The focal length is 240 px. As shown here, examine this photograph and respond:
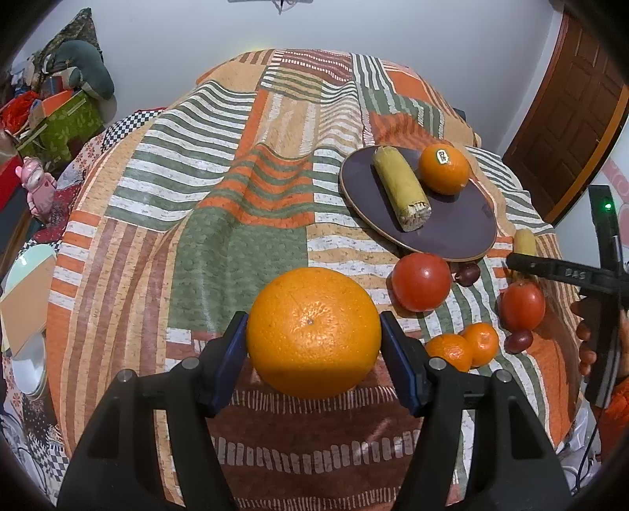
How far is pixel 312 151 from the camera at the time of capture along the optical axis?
0.27 m

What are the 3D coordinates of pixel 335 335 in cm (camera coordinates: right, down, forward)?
(0.8, 3.2, 9.1)

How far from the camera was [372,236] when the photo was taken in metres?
0.21

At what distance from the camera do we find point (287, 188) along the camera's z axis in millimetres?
239

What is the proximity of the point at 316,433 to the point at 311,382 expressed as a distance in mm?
60

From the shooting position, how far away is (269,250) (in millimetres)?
191

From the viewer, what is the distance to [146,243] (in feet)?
0.61

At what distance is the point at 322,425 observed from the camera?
11.8cm

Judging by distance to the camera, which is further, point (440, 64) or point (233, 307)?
point (440, 64)

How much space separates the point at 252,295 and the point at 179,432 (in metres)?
0.12

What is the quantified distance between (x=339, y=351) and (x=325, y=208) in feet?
0.50

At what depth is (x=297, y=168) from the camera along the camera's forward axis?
26.0 centimetres

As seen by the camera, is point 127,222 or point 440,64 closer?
point 127,222

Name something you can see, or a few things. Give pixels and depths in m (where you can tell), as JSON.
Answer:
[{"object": "stuffed toy", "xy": [83, 71]}, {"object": "panelled wooden door", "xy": [570, 118]}, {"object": "patchwork bedspread", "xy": [244, 204], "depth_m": 0.211}]

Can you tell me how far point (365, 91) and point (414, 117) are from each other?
122 millimetres

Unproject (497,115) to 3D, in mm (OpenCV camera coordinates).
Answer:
(1478, -1127, 1309)

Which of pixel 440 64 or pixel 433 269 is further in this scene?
pixel 440 64

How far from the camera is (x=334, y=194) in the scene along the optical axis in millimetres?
232
